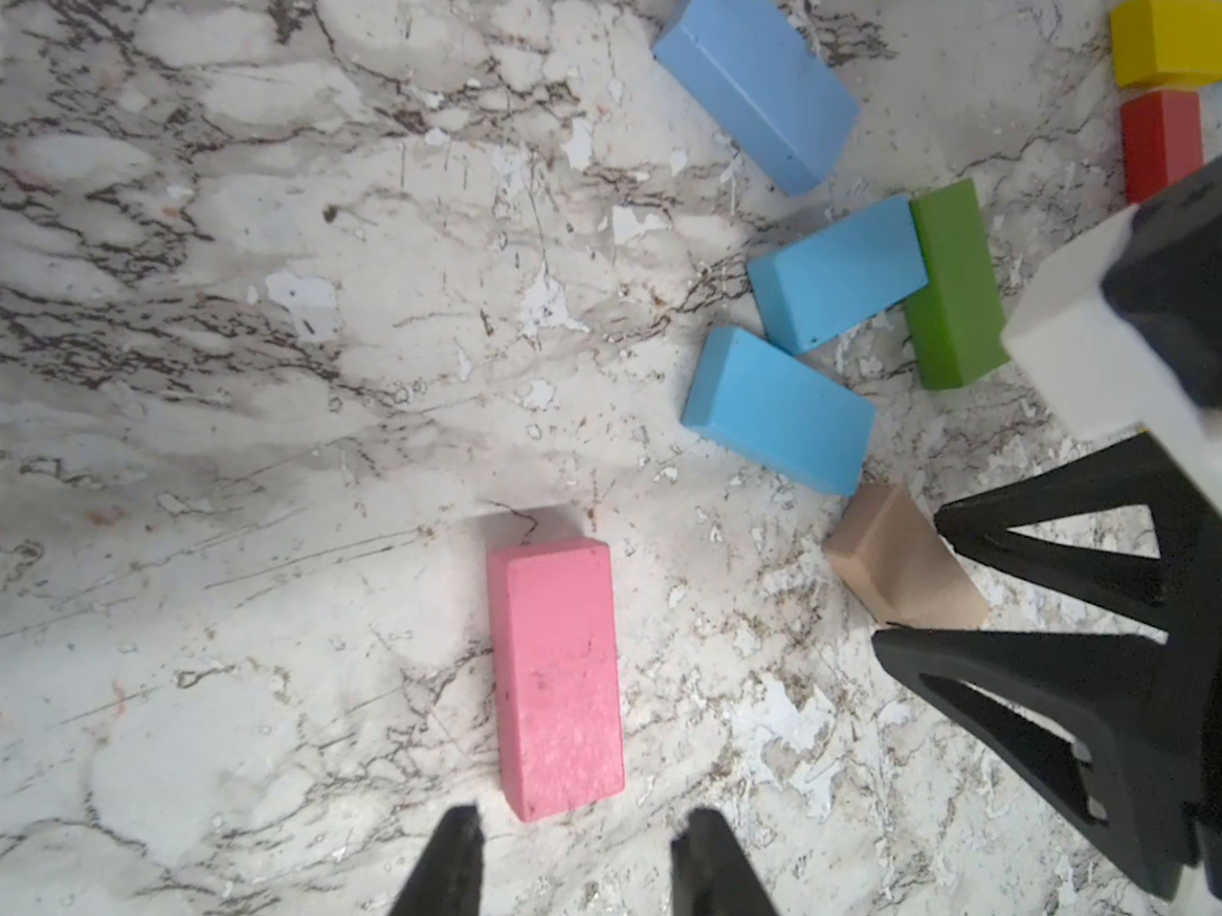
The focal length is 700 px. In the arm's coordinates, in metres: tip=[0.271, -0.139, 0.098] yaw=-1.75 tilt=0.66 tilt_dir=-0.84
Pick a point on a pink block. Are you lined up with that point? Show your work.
Pink block: at (557, 678)
Going straight down, the gripper lands at: (421, 667)
Gap right in the picture ~ 0.030 m
Gap up in the picture ~ -0.003 m
Picture right, in the arm's axes = (cos(yaw), sin(yaw)) = (cos(-1.75), sin(-1.75)) = (-0.178, -0.984)
Picture up, in the arm's axes = (-sin(yaw), cos(yaw)) = (0.984, -0.178)
Move = gap right * picture right + gap up * picture up = 0.030 * (-0.178, -0.984) + (-0.003) * (0.984, -0.178) = (-0.008, -0.029) m
New position = tip + move = (0.271, -0.139) + (-0.008, -0.029) = (0.263, -0.168) m
Distance to move = sqrt((-0.008)**2 + (-0.029)**2) = 0.030 m
Lined up (within 0.02 m)? 0.030 >= 0.02, so no
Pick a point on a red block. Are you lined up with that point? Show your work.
Red block: at (1157, 143)
Going straight down, the gripper lands at: (421, 667)
Gap right in the picture ~ 0.291 m
Gap up in the picture ~ 0.167 m
Picture right, in the arm's axes = (cos(yaw), sin(yaw)) = (cos(-1.75), sin(-1.75)) = (-0.178, -0.984)
Picture up, in the arm's axes = (-sin(yaw), cos(yaw)) = (0.984, -0.178)
Move = gap right * picture right + gap up * picture up = 0.291 * (-0.178, -0.984) + 0.167 * (0.984, -0.178) = (0.113, -0.316) m
New position = tip + move = (0.271, -0.139) + (0.113, -0.316) = (0.384, -0.455) m
Distance to move = sqrt(0.113**2 + (-0.316)**2) = 0.336 m
Lined up (within 0.02 m)? 0.336 >= 0.02, so no
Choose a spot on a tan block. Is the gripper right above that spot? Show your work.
Tan block: at (892, 559)
Going straight down, the gripper lands at: (421, 667)
Gap right in the picture ~ 0.144 m
Gap up in the picture ~ 0.019 m
Picture right, in the arm's axes = (cos(yaw), sin(yaw)) = (cos(-1.75), sin(-1.75)) = (-0.178, -0.984)
Picture up, in the arm's axes = (-sin(yaw), cos(yaw)) = (0.984, -0.178)
Move = gap right * picture right + gap up * picture up = 0.144 * (-0.178, -0.984) + 0.019 * (0.984, -0.178) = (-0.007, -0.145) m
New position = tip + move = (0.271, -0.139) + (-0.007, -0.145) = (0.264, -0.284) m
Distance to move = sqrt((-0.007)**2 + (-0.145)**2) = 0.145 m
Lined up (within 0.02 m)? 0.145 >= 0.02, so no
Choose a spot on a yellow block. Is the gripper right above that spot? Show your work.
Yellow block: at (1173, 38)
Going straight down, the gripper lands at: (421, 667)
Gap right in the picture ~ 0.296 m
Gap up in the picture ~ 0.207 m
Picture right, in the arm's axes = (cos(yaw), sin(yaw)) = (cos(-1.75), sin(-1.75)) = (-0.178, -0.984)
Picture up, in the arm's axes = (-sin(yaw), cos(yaw)) = (0.984, -0.178)
Move = gap right * picture right + gap up * picture up = 0.296 * (-0.178, -0.984) + 0.207 * (0.984, -0.178) = (0.151, -0.328) m
New position = tip + move = (0.271, -0.139) + (0.151, -0.328) = (0.422, -0.467) m
Distance to move = sqrt(0.151**2 + (-0.328)**2) = 0.361 m
Lined up (within 0.02 m)? 0.361 >= 0.02, so no
